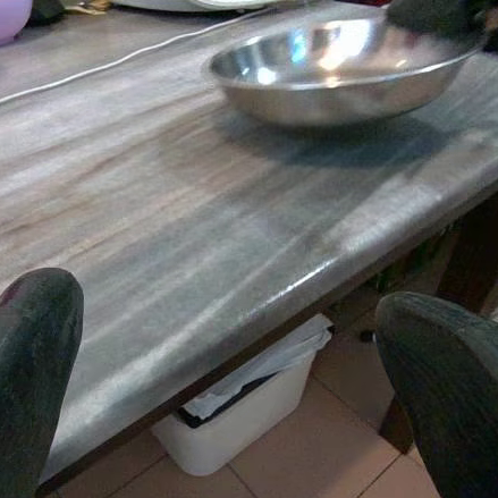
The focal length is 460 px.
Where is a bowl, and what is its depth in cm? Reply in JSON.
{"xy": [355, 70], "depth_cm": 32.3}
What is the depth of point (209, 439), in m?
0.746
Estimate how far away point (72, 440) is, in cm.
14.2
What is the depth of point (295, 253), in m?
0.200
